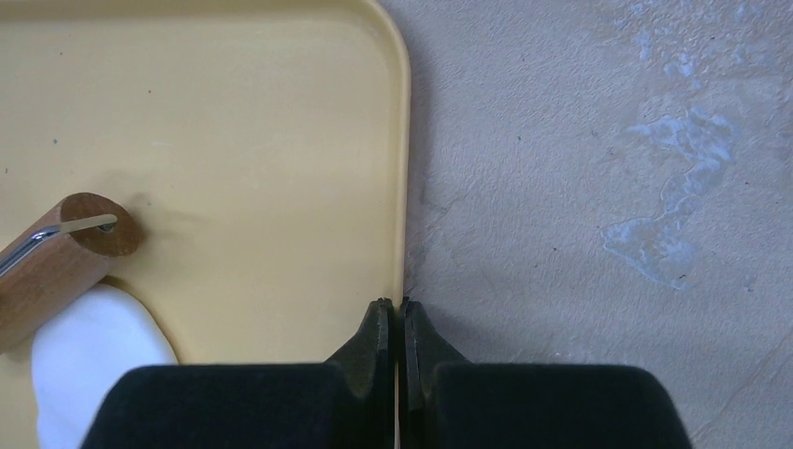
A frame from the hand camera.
TCP to the yellow tray at pixel (213, 111) along tool axis: 6.0 centimeters
distance camera to the small rolling pin at pixel (64, 253): 13.9 centimeters
the yellow tray at pixel (213, 111) side relative to gripper (left/right): Left
